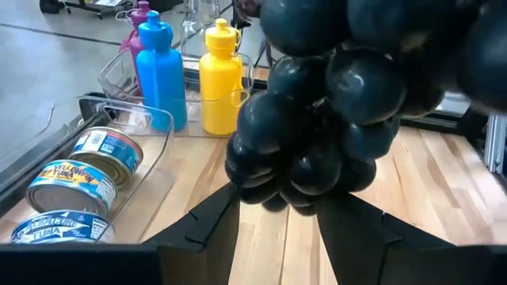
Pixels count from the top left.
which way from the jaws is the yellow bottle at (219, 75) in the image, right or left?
Left.
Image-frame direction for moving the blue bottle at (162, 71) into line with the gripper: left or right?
Right.
